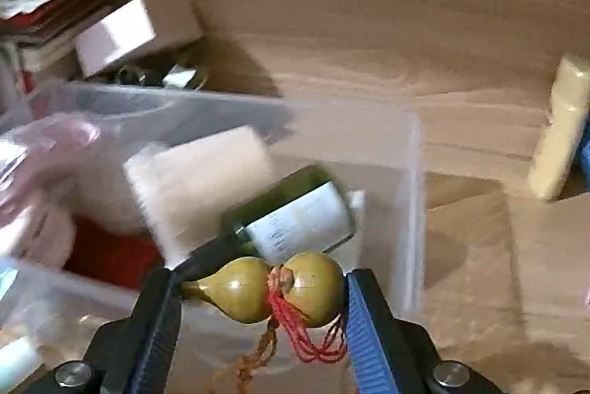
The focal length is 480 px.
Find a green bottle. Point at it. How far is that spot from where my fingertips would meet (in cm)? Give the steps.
Where the fingertips would meet: at (261, 297), depth ≈ 12.9 cm
Green bottle: at (302, 214), depth ≈ 20.5 cm
Forward = object depth - fingertip depth = 20.5 - 12.9 = 7.6 cm
Right of the fingertips ≈ 1.8 cm
Down from the fingertips ≈ -1.5 cm
Total distance = sqrt(forward^2 + right^2 + down^2) = sqrt(7.6^2 + 1.8^2 + (-1.5)^2) = 8.0 cm
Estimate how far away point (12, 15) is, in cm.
29.0
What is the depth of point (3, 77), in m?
0.335
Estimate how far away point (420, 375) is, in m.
0.075
